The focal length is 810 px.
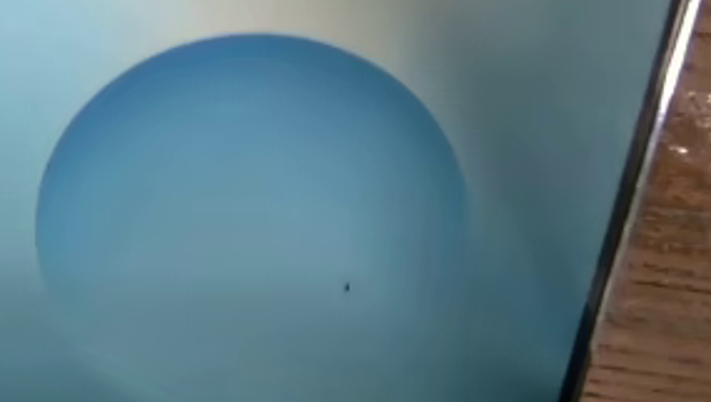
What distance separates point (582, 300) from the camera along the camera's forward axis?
0.09 metres

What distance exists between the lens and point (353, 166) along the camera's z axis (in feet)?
0.24

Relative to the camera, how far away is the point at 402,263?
0.258 feet

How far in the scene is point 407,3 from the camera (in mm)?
68

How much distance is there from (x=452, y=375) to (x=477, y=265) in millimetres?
13

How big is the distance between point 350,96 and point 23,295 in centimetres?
3.6

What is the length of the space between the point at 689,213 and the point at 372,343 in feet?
0.12

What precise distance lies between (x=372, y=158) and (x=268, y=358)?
23mm

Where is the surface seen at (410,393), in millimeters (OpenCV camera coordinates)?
(5, 19, 86)

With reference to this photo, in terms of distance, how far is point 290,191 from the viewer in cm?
7.3

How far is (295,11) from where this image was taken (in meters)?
0.07

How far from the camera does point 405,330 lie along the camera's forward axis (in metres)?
0.08

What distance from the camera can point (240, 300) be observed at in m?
0.08

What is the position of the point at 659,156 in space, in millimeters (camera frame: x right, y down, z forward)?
(30, -5, 90)

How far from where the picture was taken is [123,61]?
65mm

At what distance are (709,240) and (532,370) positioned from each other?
25 mm

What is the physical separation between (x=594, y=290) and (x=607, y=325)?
0.048ft

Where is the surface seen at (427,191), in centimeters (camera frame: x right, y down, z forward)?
(0.6, -0.1, 7.6)
